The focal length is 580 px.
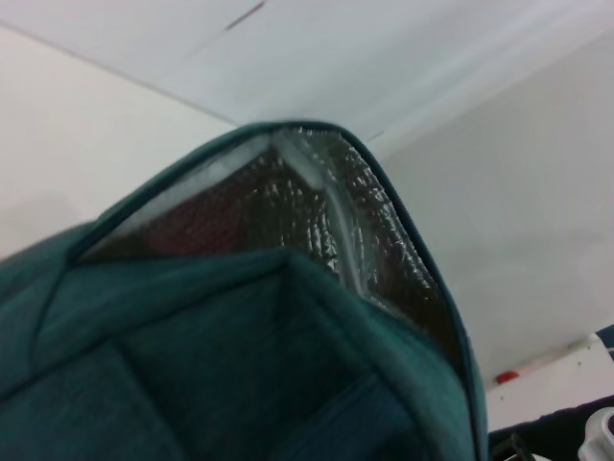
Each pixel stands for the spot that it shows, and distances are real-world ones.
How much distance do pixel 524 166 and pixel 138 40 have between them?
42.13 inches

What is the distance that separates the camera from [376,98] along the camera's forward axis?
37.87 inches

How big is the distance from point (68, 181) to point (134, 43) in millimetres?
174

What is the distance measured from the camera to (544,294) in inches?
55.06

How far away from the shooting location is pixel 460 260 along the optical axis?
1.414 metres

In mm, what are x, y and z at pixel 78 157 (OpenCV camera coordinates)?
(-157, -53, 414)

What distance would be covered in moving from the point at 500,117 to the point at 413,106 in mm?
337

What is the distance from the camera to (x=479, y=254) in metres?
1.405

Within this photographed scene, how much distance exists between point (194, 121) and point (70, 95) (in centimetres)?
22.9

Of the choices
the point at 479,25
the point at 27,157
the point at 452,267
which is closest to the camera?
the point at 27,157

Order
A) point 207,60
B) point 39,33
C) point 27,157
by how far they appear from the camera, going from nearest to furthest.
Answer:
1. point 27,157
2. point 39,33
3. point 207,60

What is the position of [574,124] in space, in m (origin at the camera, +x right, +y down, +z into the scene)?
(0.609, -0.242, 1.316)

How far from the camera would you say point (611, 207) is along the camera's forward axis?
133.7 centimetres

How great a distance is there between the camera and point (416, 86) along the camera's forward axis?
1003mm

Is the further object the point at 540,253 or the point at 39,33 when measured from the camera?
the point at 540,253

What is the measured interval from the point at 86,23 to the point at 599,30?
3.615 ft

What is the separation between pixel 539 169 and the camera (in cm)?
134.8

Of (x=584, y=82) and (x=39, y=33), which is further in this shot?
(x=584, y=82)

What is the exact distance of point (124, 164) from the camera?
1.537 feet

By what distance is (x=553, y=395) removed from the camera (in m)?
1.398

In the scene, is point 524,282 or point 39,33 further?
point 524,282

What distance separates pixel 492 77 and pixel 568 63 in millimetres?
243

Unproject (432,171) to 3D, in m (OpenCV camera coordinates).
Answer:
(0.310, -0.146, 1.385)
